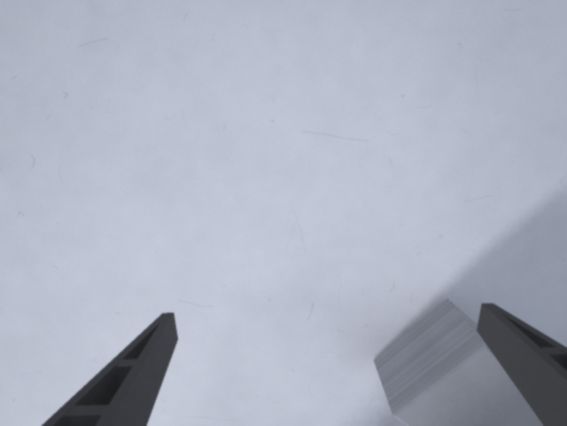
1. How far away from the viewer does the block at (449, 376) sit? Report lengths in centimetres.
15.8 centimetres
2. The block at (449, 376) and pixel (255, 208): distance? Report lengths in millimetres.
118 millimetres
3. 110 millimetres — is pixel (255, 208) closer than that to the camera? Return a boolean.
false
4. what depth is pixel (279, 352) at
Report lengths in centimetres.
19.8 centimetres
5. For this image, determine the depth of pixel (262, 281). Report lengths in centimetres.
18.2 centimetres
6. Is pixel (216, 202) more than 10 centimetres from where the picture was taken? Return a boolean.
true
